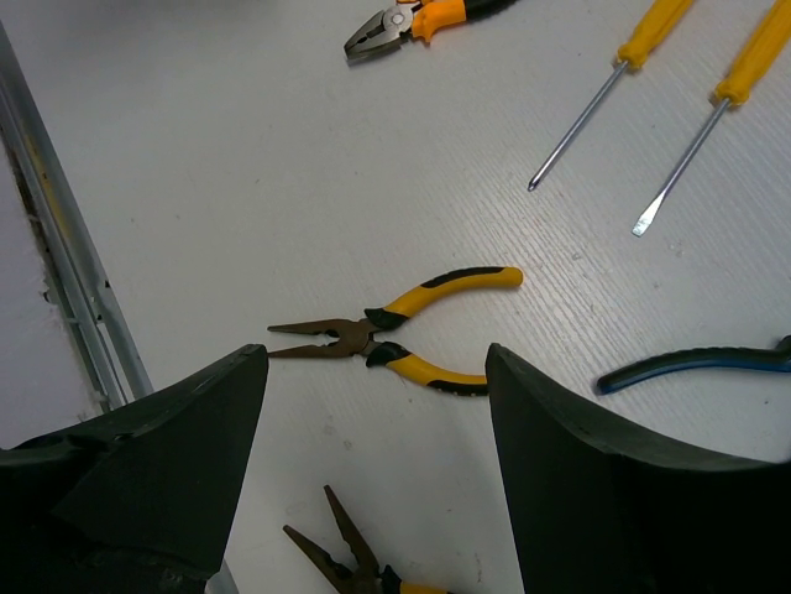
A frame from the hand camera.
Q1. Which way to the screwdriver at (768, 42) from the tool tip, left or right? Format: JSON
A1. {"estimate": "right"}

Q2. The gripper must shift which way to line up with the yellow-black pliers at (355, 334), left or right? Format: JSON
A2. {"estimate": "left"}

Q3. By how much should the gripper move forward to bring its tips level with the yellow-black pliers at (355, 334) (centimeters)? Format: JSON
A3. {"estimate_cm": 9.3}

Q4. how far forward along the tool axis is the screwdriver at (768, 42) relative to the finger tips
(Unit: centimeters) Format: JSON
A4. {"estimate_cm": 20.2}

